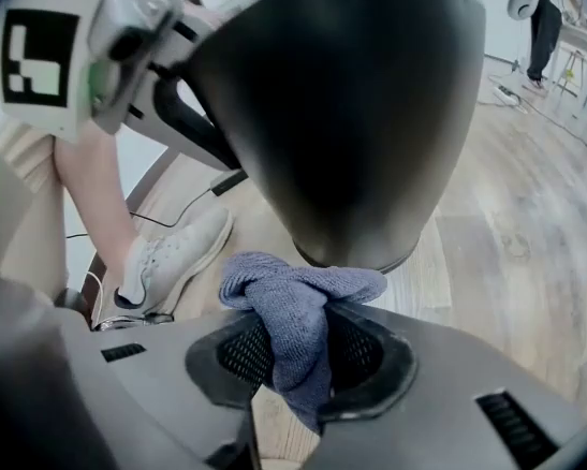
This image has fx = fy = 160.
Operator: Which object, the point at 341,323 or the point at 448,285, has more distance to the camera?
Robot: The point at 448,285
Operator: quick q: the bunched blue cloth at 295,297 farther from cam than the point at 220,230? Write 1 for yes and 0 for no.
Robot: 0
Operator: What's the distance to the point at 373,300 from the camera position?
Robot: 19.4 cm
Operator: What's the camera's distance to the point at 173,206?
Robot: 53.0 cm
Operator: If I'm looking through this camera, how far away is the point at 261,138?
Robot: 7.1 cm
